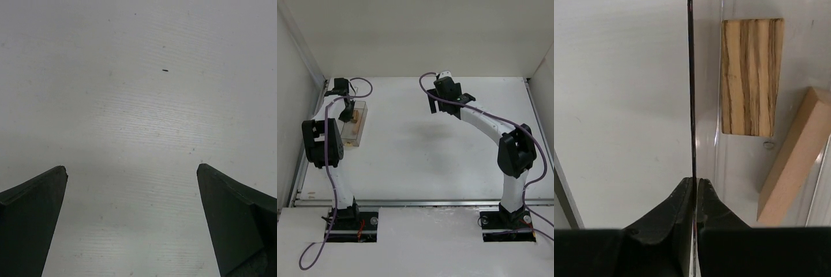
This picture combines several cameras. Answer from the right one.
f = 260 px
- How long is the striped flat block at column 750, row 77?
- 5.8cm
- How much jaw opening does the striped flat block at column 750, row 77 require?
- 2.9cm
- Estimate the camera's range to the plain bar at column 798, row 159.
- 15.3cm
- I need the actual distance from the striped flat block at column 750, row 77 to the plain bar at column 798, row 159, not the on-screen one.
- 5.8cm
